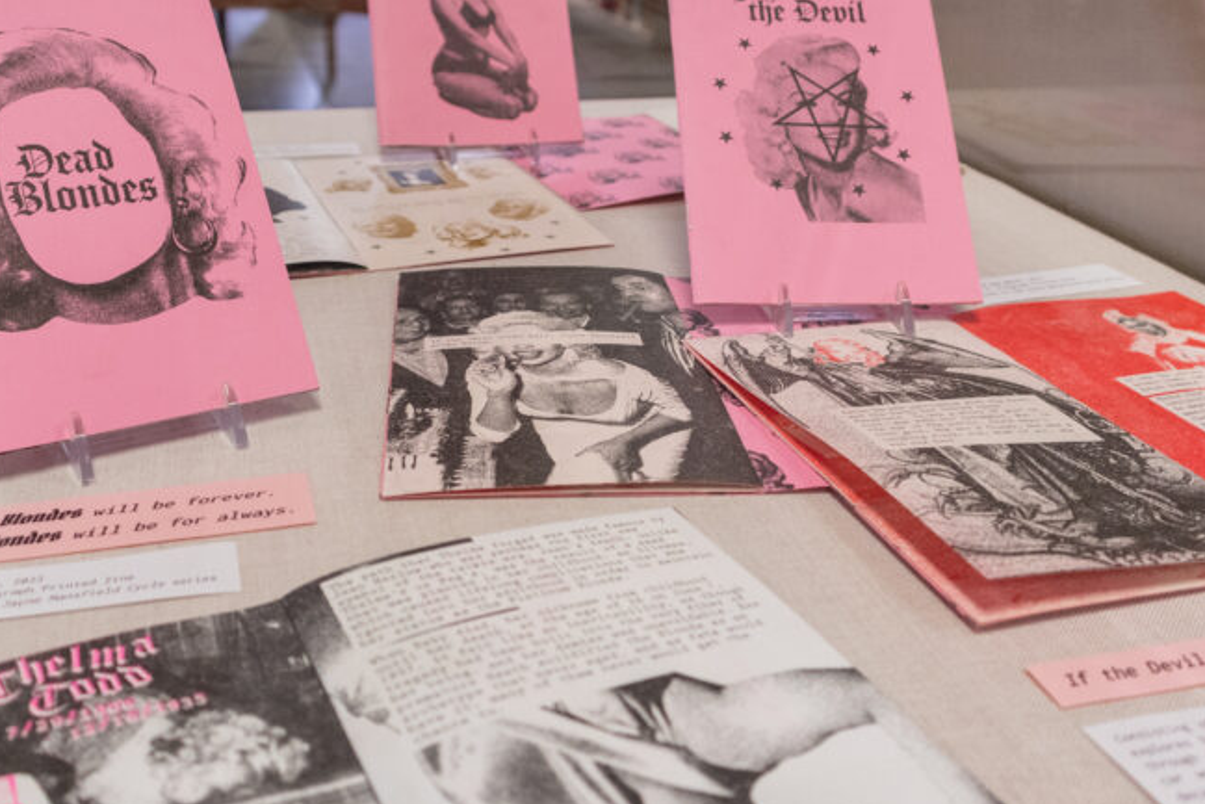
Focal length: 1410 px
[request] What distance is the clear acrylic stand located at (890, 312) from the camera at?
A) 306 mm
B) 610 mm
C) 1216 mm
[reply] B)
[request] How far is the clear acrylic stand located at (890, 312) away from the zine page located at (996, 468)?
A) 74 mm
B) 274 mm
C) 526 mm
D) 143 mm
[reply] D)
